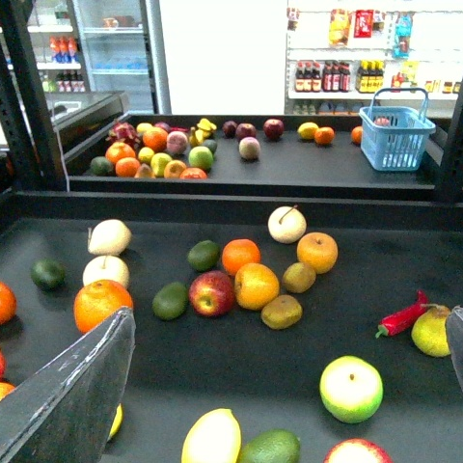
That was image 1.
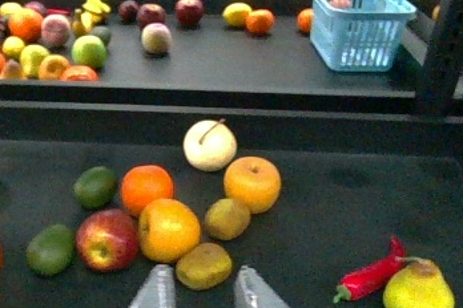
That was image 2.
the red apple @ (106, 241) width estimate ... 7.9 centimeters
